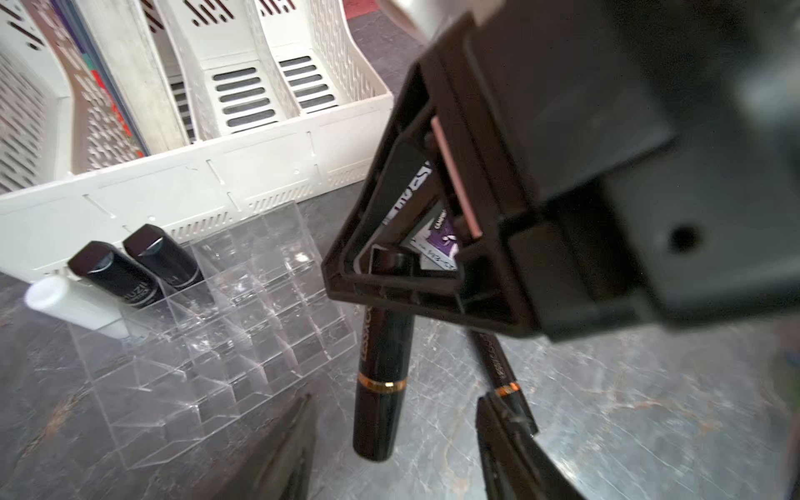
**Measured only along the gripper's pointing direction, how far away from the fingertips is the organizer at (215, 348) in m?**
0.104 metres.

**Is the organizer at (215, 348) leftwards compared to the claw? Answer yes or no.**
Yes.

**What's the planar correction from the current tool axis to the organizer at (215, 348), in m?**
Left: 0.145 metres; down: 0.080 metres.

